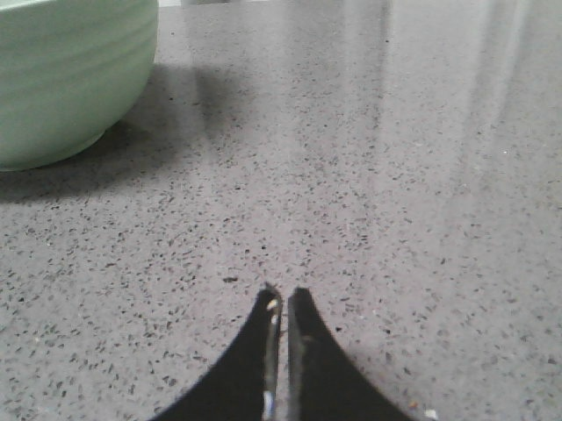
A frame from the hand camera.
Which object, point (188, 122) or the green bowl at (61, 79), has more distance to the camera?
=> point (188, 122)
please estimate depth for point (422, 110)
(Unit: inches)
=> 11.5
Identify whichever of point (414, 353) and point (111, 146) lies farther from the camera.
=> point (111, 146)
Next, the distance between point (414, 353) and the green bowl at (61, 79). (Unit: inches)
=> 7.5
Tell me the distance from the viewpoint to point (347, 218). (Unit: inches)
=> 8.1
